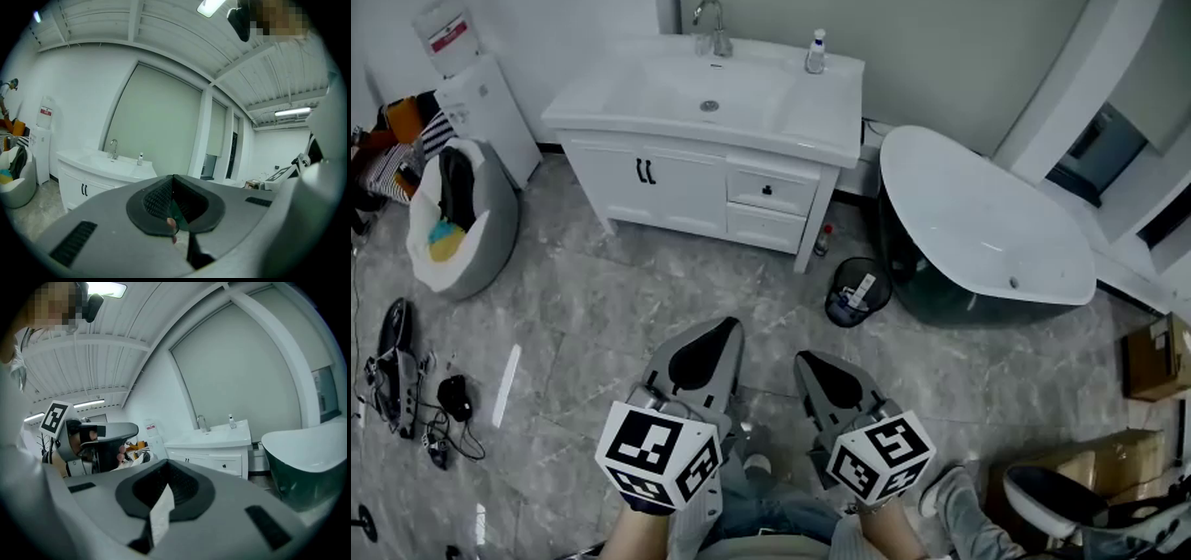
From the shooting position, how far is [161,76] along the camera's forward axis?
1.360 m

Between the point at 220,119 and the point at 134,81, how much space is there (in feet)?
7.034

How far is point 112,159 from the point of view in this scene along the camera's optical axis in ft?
2.811

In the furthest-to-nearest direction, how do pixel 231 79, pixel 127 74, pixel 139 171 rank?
1. pixel 231 79
2. pixel 127 74
3. pixel 139 171

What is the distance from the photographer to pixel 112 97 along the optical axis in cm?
92.4

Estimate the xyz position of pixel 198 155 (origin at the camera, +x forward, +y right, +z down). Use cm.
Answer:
(144.3, 50.7, 33.4)

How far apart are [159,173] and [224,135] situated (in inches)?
74.16

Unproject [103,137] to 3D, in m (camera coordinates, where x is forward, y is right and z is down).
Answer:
(0.952, -0.950, -0.005)

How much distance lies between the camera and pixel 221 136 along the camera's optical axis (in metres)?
1.949

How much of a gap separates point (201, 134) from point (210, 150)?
56.9 centimetres

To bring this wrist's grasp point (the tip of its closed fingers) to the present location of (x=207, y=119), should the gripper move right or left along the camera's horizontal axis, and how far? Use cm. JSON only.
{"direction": "right", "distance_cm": 71.1}

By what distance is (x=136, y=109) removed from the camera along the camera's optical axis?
119.7 centimetres

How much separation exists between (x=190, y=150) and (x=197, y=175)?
48.5 centimetres

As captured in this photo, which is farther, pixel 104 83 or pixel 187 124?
pixel 187 124

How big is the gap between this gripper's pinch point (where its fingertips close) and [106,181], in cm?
74.5

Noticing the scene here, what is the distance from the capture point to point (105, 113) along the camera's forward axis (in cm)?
90.1

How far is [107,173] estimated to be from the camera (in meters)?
0.507

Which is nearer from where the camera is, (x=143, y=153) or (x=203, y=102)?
(x=143, y=153)

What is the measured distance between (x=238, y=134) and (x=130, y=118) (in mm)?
3105

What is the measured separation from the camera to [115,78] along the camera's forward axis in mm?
927

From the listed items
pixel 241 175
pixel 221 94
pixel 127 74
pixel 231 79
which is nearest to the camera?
pixel 127 74

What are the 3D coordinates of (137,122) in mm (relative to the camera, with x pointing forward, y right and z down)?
(1199, -530, -224)

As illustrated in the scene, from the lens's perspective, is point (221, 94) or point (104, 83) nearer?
point (104, 83)

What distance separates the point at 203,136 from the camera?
150.0 centimetres

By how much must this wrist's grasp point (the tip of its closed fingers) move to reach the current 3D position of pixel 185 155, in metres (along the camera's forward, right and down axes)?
(1.393, 0.244, 0.287)

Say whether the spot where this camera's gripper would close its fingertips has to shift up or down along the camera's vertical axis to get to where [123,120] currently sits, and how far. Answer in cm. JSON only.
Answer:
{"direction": "up", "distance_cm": 31.4}

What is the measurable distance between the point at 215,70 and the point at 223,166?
2.259 m
